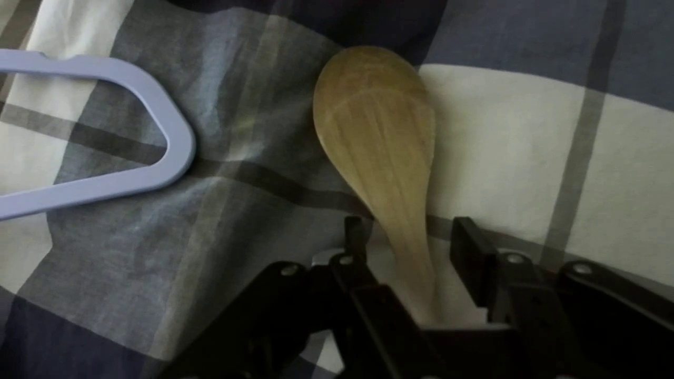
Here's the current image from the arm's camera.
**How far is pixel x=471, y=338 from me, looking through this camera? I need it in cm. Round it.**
The distance between the lens and pixel x=471, y=338 is 9 centimetres.

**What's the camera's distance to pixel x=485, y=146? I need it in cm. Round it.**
In this image, the depth of pixel x=485, y=146 is roughly 17 centimetres.

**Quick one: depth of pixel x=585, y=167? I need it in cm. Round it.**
In this image, the depth of pixel x=585, y=167 is roughly 17 centimetres.

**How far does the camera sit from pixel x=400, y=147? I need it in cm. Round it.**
Measured from the camera, pixel x=400, y=147 is 17 centimetres away.

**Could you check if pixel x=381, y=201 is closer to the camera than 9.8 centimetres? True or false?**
False.

